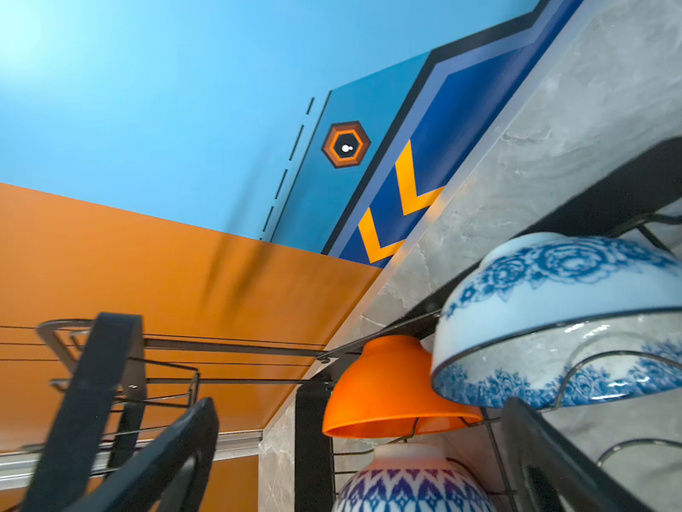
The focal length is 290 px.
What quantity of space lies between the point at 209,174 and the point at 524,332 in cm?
27.4

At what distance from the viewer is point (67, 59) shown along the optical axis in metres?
0.201

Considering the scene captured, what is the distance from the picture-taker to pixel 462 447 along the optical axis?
21.8 cm

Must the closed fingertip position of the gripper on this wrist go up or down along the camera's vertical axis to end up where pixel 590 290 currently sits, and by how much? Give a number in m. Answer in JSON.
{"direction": "up", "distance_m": 0.038}

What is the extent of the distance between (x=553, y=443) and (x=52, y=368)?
586 millimetres

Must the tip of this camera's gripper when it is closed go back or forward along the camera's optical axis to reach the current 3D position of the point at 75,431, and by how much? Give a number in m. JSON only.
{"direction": "forward", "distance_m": 0.030}

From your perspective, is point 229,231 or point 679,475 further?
point 229,231

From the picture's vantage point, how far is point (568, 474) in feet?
0.207

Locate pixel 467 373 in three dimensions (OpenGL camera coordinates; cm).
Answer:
(7.4, -6.4, -16.4)

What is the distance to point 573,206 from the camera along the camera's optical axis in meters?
0.127

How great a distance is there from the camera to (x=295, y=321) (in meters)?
0.464

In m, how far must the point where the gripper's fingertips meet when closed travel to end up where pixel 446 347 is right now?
0.046

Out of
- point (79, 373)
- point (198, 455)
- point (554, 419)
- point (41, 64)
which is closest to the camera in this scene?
point (198, 455)

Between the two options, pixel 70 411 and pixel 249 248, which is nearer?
pixel 70 411

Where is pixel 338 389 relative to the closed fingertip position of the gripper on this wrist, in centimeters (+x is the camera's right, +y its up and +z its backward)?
(-0.6, -3.9, -10.8)

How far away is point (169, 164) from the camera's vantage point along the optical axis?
26.1 cm

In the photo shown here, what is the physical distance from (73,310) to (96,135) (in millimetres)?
230

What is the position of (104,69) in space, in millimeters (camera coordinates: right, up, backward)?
(-165, 123, -209)

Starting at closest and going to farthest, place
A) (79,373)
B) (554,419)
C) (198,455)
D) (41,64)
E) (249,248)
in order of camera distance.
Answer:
(198,455) → (79,373) → (554,419) → (41,64) → (249,248)

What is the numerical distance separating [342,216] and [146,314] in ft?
0.927

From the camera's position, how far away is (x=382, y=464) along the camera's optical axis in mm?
180

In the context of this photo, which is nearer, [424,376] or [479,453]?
[424,376]

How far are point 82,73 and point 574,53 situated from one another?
0.354m

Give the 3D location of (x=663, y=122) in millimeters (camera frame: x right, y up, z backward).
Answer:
(183, 71, -150)

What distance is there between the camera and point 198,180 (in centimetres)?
27.6

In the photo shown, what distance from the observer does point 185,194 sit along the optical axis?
0.283 m

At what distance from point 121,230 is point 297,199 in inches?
6.84
